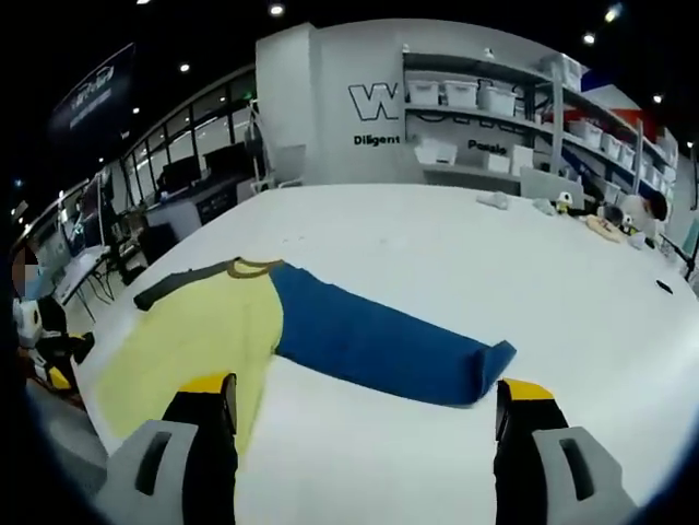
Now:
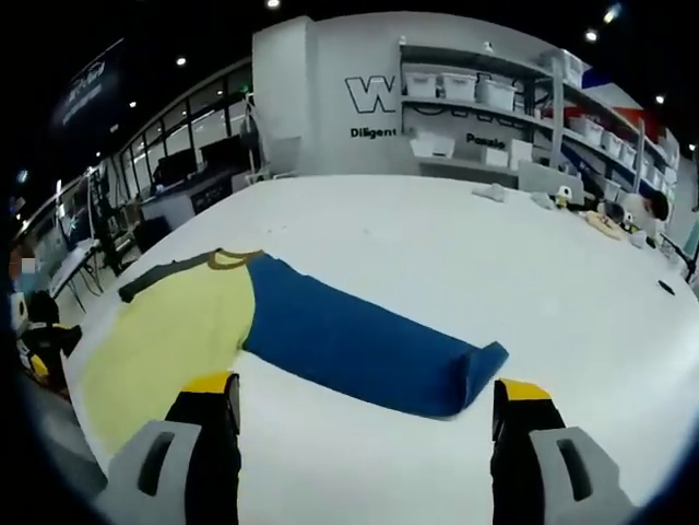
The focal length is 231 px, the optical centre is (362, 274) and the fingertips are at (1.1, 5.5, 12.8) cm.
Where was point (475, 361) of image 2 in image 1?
[489, 357]
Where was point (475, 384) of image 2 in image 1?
[489, 377]
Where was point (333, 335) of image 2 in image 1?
[360, 338]
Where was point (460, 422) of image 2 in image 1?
[476, 410]
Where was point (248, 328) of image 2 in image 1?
[279, 335]
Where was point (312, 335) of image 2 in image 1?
[342, 339]
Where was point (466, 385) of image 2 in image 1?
[482, 377]
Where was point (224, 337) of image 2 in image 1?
[256, 343]
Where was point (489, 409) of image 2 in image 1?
[493, 409]
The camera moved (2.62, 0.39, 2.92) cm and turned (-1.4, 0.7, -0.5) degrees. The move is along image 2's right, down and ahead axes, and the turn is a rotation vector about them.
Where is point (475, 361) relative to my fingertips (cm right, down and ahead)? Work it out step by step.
Same point in image 1: (489, 357)
Lens distortion: too large to triangulate
Estimated depth ≈ 18.4 cm
Right of the camera ≈ 10.5 cm
Down from the camera ≈ 8.0 cm
Offset = (right, down, depth) - fingertips = (10.5, 8.0, 18.4) - (1.1, 5.5, 12.8) = (9.4, 2.5, 5.6) cm
Between the fingers? no
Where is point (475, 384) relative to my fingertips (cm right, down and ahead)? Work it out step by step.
Same point in image 1: (489, 377)
Lens distortion: too large to triangulate
Estimated depth ≈ 17.4 cm
Right of the camera ≈ 10.3 cm
Down from the camera ≈ 10.0 cm
Offset = (right, down, depth) - fingertips = (10.3, 10.0, 17.4) - (1.1, 5.5, 12.8) = (9.2, 4.5, 4.6) cm
Between the fingers? no
